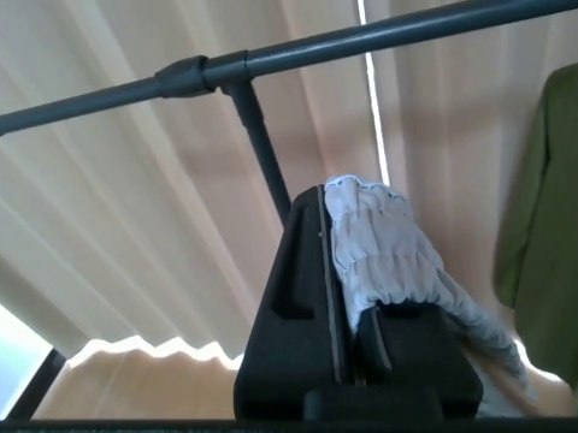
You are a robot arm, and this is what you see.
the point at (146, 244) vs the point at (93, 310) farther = The point at (93, 310).
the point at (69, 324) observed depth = 1.50 meters.
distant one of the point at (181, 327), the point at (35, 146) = The point at (181, 327).
